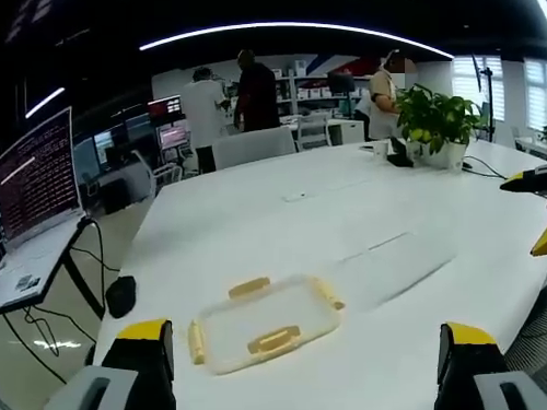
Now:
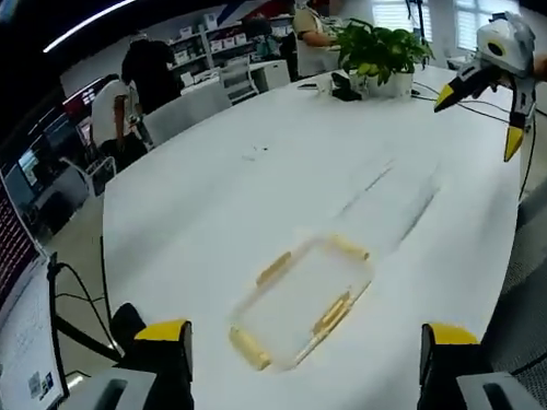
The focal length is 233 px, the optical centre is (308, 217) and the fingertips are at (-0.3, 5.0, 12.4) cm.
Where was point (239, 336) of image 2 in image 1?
[193, 328]
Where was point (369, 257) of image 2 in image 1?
[343, 308]
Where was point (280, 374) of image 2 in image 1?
[210, 376]
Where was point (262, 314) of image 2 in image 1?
[223, 322]
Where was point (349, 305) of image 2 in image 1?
[300, 342]
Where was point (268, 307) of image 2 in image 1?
[231, 319]
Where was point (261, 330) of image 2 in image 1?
[215, 334]
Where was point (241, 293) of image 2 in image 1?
[216, 300]
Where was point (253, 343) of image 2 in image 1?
[199, 339]
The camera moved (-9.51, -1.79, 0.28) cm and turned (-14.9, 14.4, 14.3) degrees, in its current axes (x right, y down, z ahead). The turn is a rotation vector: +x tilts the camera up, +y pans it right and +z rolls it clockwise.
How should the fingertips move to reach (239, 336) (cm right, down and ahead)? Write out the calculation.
Match in image 1: (193, 328)
Lens distortion: too large to triangulate
Depth ≈ 24.1 cm
Right of the camera ≈ -8.3 cm
Down from the camera ≈ 14.1 cm
From the fingertips = (right, down, depth) - fingertips = (-8.3, 14.1, 24.1) - (-0.3, 5.0, 12.4) = (-8.0, 9.1, 11.7) cm
Between the fingers? no
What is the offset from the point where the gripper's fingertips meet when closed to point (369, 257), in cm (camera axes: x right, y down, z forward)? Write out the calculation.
Match in image 1: (343, 308)
Lens distortion: small
Without the rotation = (343, 308) rotated by (14.9, -14.4, -14.3) degrees = (297, 239)
Parallax in x = 297 - 369 = -72 px
Pixels from centre = 297 - 308 = -11 px
Depth = (focal length · move right - pixels from centre · move ahead) / parallax = (233 · (-9.51) - (-11) · 0.28) / (-72) = (-2215.83 - (-3.08)) / (-72) = -2212.75 / (-72) = 30.7 cm
Right of the camera ≈ 8.3 cm
Down from the camera ≈ 5.5 cm
From the fingertips = (right, down, depth) - fingertips = (8.3, 5.5, 30.7) - (-0.3, 5.0, 12.4) = (8.6, 0.5, 18.3) cm
Between the fingers? no
